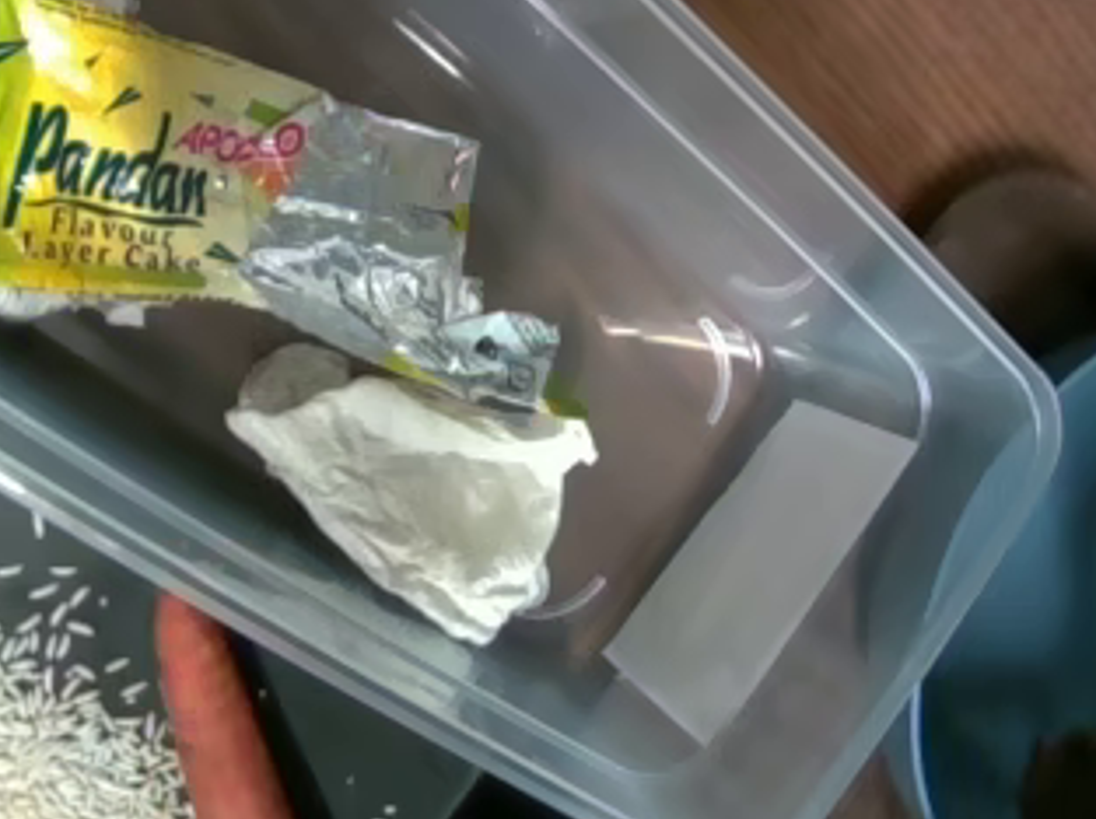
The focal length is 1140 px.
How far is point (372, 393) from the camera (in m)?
0.25
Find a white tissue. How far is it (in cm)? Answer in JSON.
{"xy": [425, 474], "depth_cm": 26.3}
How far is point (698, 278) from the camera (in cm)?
32.1
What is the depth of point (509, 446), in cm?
26.6
